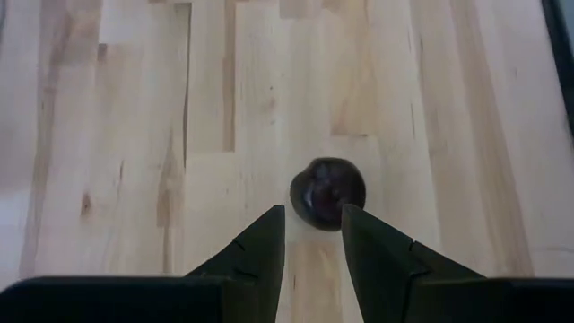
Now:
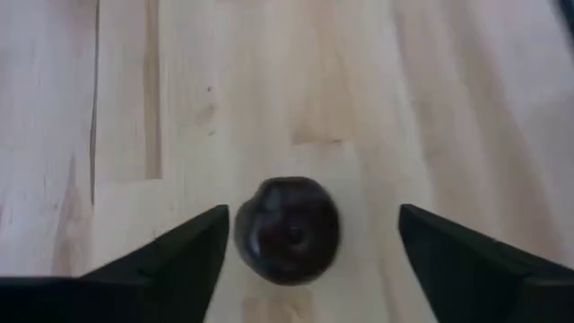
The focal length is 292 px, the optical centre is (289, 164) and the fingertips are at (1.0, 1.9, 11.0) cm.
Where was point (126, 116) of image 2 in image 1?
[210, 103]
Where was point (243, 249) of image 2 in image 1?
[299, 203]
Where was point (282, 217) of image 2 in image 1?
[328, 183]
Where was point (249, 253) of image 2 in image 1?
[305, 206]
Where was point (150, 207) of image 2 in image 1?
[225, 172]
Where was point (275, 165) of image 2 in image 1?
[317, 150]
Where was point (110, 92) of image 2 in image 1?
[198, 84]
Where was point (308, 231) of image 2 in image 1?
[345, 194]
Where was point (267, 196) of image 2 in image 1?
[317, 169]
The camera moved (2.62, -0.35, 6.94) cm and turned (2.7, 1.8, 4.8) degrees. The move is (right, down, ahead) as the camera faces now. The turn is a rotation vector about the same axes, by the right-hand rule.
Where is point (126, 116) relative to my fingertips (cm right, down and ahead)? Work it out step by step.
In image 1: (210, 103)
Lens distortion: small
Corrected for the turn = (210, 103) rotated by (-2.7, -1.8, -4.8) degrees = (196, 124)
Parallax in x = 196 - 126 = 70 px
Pixels from centre = 196 - 289 = -93 px
Depth = (focal length · move right - pixels from centre · move ahead) / parallax = (292 · 2.62 - (-93) · 6.94) / 70 = (765.04 - (-645.42)) / 70 = 1410.46 / 70 = 20.1 cm
Right of the camera = (x - centre x) · depth / focal length = (126 - 289) · 20.1 / 292 = -11.2 cm
Down from the camera = (y - centre y) · depth / focal length = (116 - 164) · 20.1 / 292 = -3.3 cm
Offset = (right, down, depth) - fingertips = (-11.2, -3.3, 20.1) - (1.0, 1.9, 11.0) = (-12.2, -5.2, 9.1) cm
Is that point where the fingertips would close? no
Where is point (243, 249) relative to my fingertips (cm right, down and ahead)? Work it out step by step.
In image 1: (299, 203)
Lens distortion: small
Corrected for the turn = (299, 203) rotated by (-2.7, -1.8, -4.8) degrees = (294, 216)
Parallax in x = 294 - 243 = 51 px
Pixels from centre = 294 - 289 = 5 px
Depth = (focal length · move right - pixels from centre · move ahead) / parallax = (292 · 2.62 - 5 · 6.94) / 51 = (765.04 - 34.7) / 51 = 730.34 / 51 = 14.3 cm
Right of the camera = (x - centre x) · depth / focal length = (243 - 289) · 14.3 / 292 = -2.3 cm
Down from the camera = (y - centre y) · depth / focal length = (249 - 164) · 14.3 / 292 = 4.2 cm
Offset = (right, down, depth) - fingertips = (-2.3, 4.2, 14.3) - (1.0, 1.9, 11.0) = (-3.3, 2.3, 3.3) cm
Is that point where the fingertips would close? no
